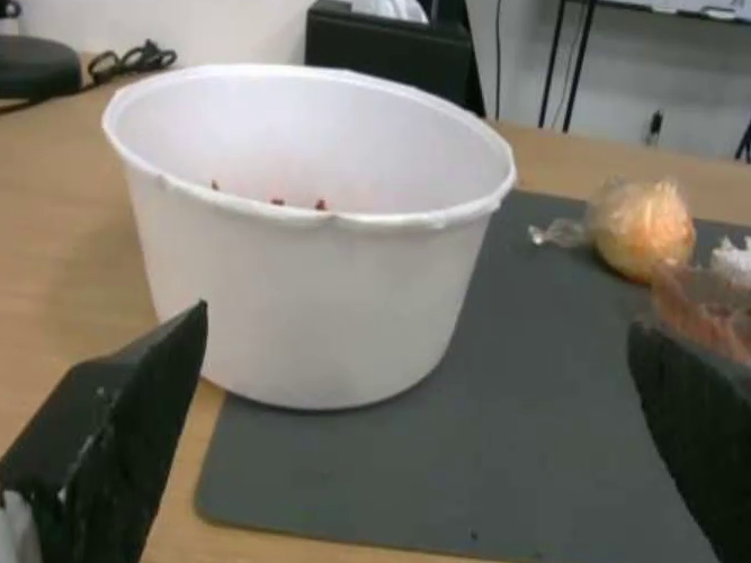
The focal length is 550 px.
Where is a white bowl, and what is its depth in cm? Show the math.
Position in the image: (334, 305)
Edge pixels: (137, 220), (476, 256)
Size in the image = √((476 − 137)² + (256 − 220)²) = 341 px
Actual size ≈ 17.5 cm
Distance = focal length × actual size ÷ size in the image = 550 × 17.5 ÷ 341 = 28.2 cm
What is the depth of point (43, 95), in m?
0.62
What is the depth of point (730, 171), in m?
0.76
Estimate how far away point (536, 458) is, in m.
0.29
